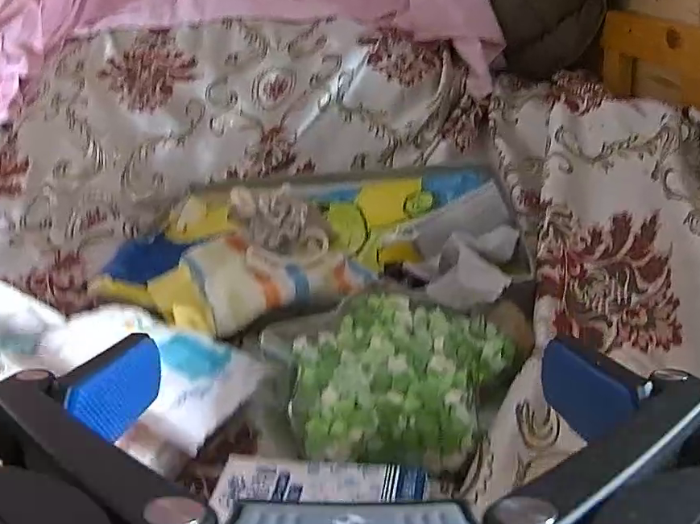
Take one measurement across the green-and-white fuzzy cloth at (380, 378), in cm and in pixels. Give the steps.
True size ≈ 10.9 cm
Edges: (297, 370), (478, 389)
Size in pixels = √((478 - 297)² + (389 - 370)²) = 182 px
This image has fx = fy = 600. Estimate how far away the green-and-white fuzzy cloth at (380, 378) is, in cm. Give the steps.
Distance = focal length · true size / size in pixels = 600 · 10.9 / 182 = 35.9 cm
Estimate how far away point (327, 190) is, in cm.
68.0
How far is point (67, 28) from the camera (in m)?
1.040
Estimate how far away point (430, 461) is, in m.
0.312
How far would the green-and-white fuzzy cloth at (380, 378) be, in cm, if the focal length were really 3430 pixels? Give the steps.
Distance = focal length · true size / size in pixels = 3430 · 10.9 / 182 = 205.4 cm
